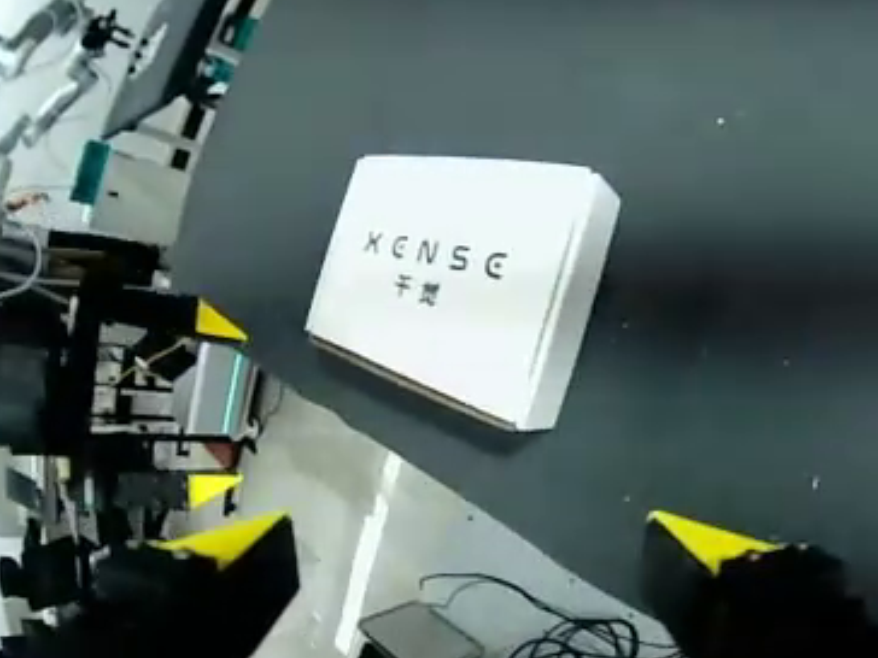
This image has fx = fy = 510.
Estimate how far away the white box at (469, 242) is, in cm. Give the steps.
Physical size ≈ 14.8 cm
Endpoints: (426, 391), (494, 160)
Size in pixels = √((494 − 426)² + (391 − 160)²) = 241 px
Depth = focal length × physical size / size in pixels = 510 × 14.8 / 241 = 31.3 cm
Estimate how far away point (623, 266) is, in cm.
28.0
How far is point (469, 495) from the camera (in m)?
0.323
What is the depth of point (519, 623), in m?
0.964
